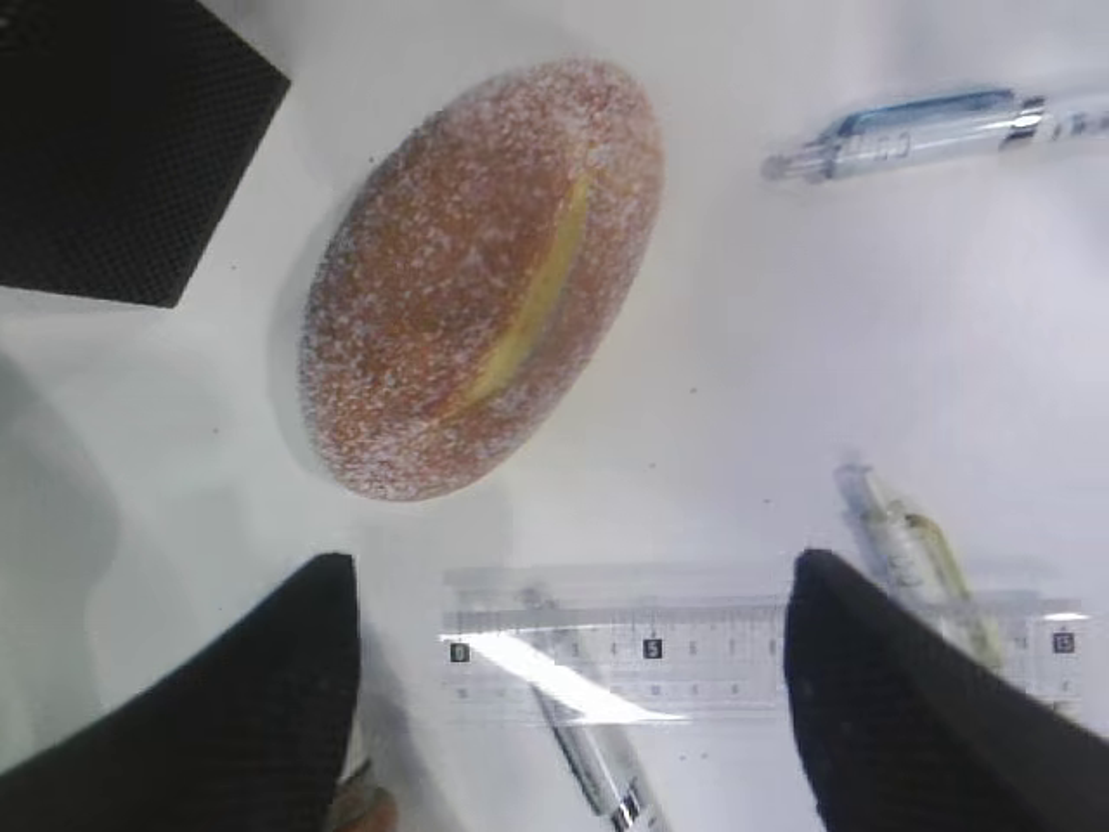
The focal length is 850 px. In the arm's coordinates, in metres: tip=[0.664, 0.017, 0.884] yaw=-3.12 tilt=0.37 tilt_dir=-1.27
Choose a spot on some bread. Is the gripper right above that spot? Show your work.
Bread: at (482, 259)
Spot straight below the gripper: (609, 502)
Offset right in the image: about -0.023 m
Offset up in the image: about 0.058 m
Image right, in the arm's axes = (cos(yaw), sin(yaw)) = (cos(-3.12), sin(-3.12)) = (-1.000, -0.022)
Image up, in the arm's axes = (-sin(yaw), cos(yaw)) = (0.022, -1.000)
Move = offset right * image right + offset up * image up = -0.023 * (-1.000, -0.022) + 0.058 * (0.022, -1.000) = (0.024, -0.057) m
Goal = tip + move = (0.664, 0.017) + (0.024, -0.057) = (0.688, -0.040) m
Distance to move = sqrt(0.024^2 + (-0.057)^2) = 0.062 m
Lined up (within 0.02 m)? 0.062 >= 0.02, so no
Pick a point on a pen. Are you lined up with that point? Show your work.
Pen: at (995, 120)
Spot straight below the gripper: (609, 502)
Offset right in the image: about 0.094 m
Offset up in the image: about 0.098 m
Image right, in the arm's axes = (cos(yaw), sin(yaw)) = (cos(-3.12), sin(-3.12)) = (-1.000, -0.022)
Image up, in the arm's axes = (-sin(yaw), cos(yaw)) = (0.022, -1.000)
Move = offset right * image right + offset up * image up = 0.094 * (-1.000, -0.022) + 0.098 * (0.022, -1.000) = (-0.092, -0.100) m
Goal = tip + move = (0.664, 0.017) + (-0.092, -0.100) = (0.572, -0.083) m
Distance to move = sqrt((-0.092)^2 + (-0.100)^2) = 0.136 m
Lined up (within 0.02 m)? 0.136 >= 0.02, so no
